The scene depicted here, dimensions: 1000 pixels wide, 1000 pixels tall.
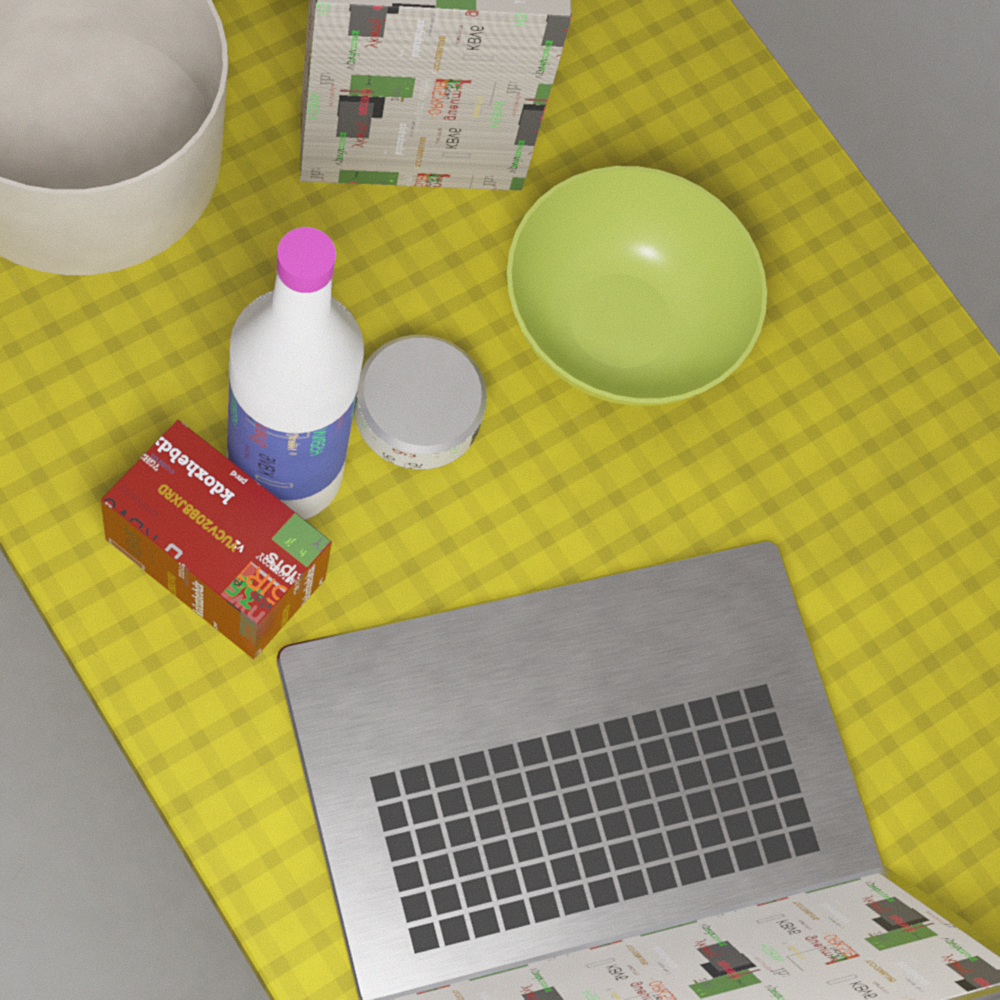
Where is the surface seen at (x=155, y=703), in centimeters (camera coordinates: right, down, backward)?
(-21.4, 12.6, -129.7)

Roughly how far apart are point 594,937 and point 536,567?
24.3cm

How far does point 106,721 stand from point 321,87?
16.63 inches

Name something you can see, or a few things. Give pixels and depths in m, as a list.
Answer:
- bowl (636, 285): 1.442 m
- can (420, 402): 1.355 m

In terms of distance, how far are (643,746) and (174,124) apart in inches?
21.04

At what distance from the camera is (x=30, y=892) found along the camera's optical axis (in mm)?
2023

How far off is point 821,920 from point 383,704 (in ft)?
0.975

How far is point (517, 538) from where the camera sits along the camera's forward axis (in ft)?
4.488

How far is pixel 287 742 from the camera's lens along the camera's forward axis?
4.262 ft

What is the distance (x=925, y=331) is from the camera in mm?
1465

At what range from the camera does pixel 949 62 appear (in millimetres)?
2516

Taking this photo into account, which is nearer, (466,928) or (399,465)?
(466,928)

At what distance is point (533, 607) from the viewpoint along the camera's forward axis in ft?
4.395

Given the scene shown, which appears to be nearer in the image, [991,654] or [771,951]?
[771,951]

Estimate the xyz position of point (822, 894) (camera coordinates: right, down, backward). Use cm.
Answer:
(19.7, 24.2, -127.9)

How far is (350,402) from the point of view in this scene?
1220mm

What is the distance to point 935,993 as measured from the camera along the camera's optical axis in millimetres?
1113
